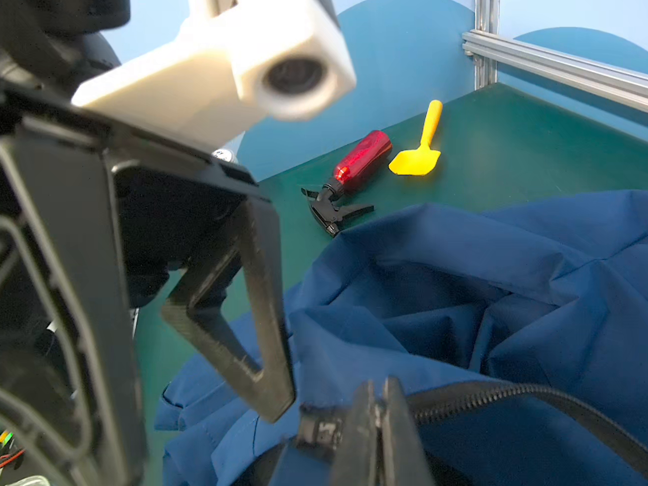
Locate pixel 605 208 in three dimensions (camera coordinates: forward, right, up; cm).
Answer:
(30.4, 29.0, 3.3)

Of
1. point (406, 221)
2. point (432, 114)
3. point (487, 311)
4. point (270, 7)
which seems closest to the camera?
point (270, 7)

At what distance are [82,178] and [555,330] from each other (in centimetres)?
28.5

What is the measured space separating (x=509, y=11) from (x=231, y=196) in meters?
0.720

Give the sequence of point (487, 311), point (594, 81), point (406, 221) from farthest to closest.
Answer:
point (594, 81), point (406, 221), point (487, 311)

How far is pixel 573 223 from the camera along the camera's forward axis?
1.000 feet

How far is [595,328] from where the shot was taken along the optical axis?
0.235 m

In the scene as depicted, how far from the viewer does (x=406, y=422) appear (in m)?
0.071

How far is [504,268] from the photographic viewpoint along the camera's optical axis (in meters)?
0.278

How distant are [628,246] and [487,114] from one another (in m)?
0.370

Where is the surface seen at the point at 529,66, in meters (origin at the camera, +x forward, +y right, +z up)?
(0.511, 0.358, 0.287)

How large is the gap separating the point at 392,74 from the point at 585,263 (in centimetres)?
51.7

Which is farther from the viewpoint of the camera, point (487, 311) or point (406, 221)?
point (406, 221)

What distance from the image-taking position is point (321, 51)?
0.097 m

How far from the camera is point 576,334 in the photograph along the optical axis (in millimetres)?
233

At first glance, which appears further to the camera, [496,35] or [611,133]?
[496,35]

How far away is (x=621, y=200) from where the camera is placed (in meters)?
0.304

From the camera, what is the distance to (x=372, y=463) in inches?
2.78

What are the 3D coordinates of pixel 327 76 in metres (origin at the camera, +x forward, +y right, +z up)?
(0.108, 0.002, 0.052)

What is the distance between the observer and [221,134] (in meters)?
0.135

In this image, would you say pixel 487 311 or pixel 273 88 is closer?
pixel 273 88

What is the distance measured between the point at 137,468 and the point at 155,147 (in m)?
0.087
